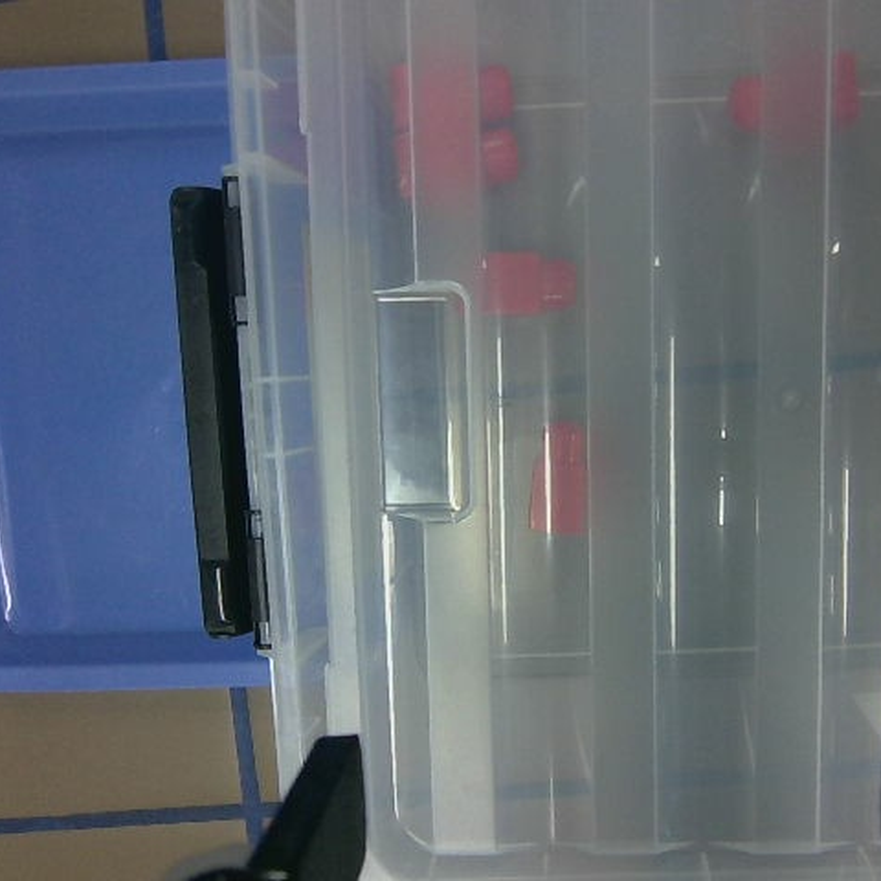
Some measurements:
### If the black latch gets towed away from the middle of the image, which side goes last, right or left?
Right.

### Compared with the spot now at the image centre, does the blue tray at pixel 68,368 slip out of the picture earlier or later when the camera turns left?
Later.

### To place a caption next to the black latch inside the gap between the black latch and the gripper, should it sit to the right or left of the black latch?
Right.

